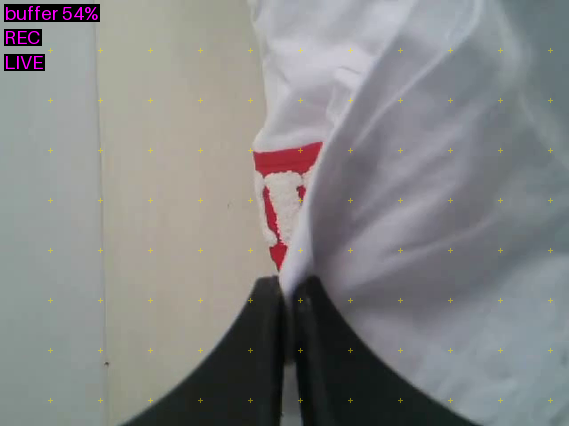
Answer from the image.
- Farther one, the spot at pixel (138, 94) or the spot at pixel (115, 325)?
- The spot at pixel (115, 325)
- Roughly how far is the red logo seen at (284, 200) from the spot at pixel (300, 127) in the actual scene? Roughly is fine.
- About 0.04 meters
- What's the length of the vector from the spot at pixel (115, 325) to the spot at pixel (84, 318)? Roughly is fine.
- About 0.05 meters
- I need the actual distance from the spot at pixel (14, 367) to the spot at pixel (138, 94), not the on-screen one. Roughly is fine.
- About 0.35 meters
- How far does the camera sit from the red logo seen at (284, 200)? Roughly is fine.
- About 0.23 meters
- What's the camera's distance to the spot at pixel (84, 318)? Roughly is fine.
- About 0.56 meters
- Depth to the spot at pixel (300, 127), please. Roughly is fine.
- About 0.22 meters
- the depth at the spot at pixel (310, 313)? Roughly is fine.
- About 0.09 meters
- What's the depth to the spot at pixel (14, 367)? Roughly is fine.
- About 0.50 meters
